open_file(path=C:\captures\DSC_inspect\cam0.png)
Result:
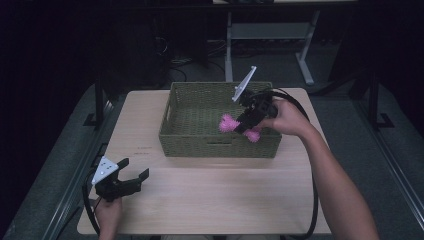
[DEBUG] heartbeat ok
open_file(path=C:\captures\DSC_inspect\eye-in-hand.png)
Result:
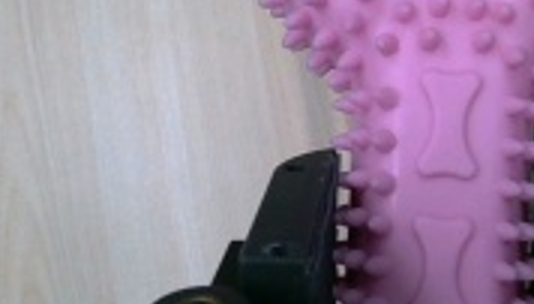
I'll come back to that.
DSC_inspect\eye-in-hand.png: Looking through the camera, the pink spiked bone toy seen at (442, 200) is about 74 mm away.
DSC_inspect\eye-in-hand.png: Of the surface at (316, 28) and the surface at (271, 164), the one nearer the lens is the surface at (316, 28).
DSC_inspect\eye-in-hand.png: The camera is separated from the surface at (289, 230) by 74 mm.
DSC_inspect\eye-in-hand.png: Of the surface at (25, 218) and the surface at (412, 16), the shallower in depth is the surface at (412, 16).
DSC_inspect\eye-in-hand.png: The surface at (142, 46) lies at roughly 311 mm from the camera.
